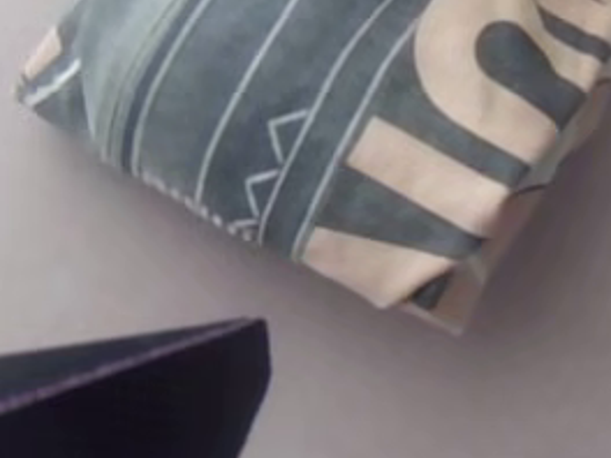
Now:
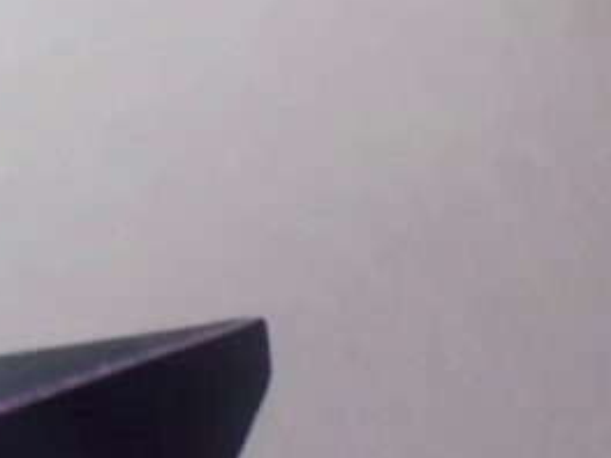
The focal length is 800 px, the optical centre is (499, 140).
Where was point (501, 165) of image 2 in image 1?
hidden
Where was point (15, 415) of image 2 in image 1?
on the gripper
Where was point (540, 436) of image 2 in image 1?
[474, 394]
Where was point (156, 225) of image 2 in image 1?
[15, 165]
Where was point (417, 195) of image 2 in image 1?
hidden
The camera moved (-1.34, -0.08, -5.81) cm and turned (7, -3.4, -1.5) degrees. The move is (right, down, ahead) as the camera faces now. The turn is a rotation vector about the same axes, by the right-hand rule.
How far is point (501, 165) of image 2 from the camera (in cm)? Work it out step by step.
In image 1: hidden, so can't triangulate
Depth by eye ≈ 35.9 cm
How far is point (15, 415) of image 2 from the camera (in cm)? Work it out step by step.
In image 1: it moves with the camera, so can't triangulate
Depth by eye ≈ 5.5 cm
